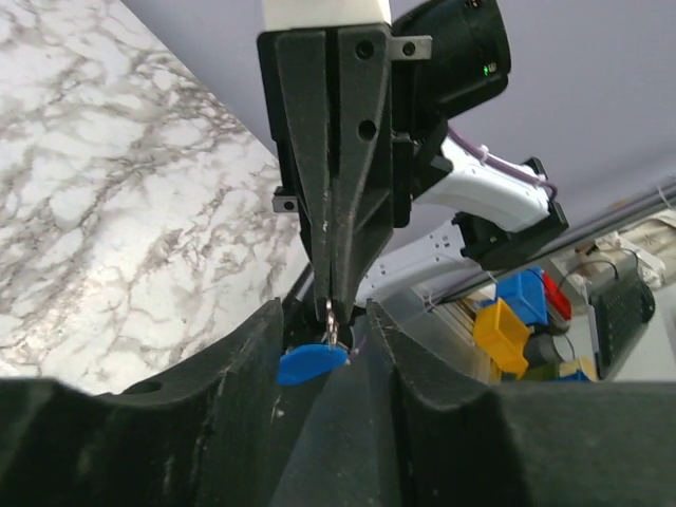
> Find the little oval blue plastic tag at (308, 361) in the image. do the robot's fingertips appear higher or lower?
higher
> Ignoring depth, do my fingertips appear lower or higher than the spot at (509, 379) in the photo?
higher
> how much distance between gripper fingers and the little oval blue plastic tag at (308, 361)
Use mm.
approx 32 millimeters
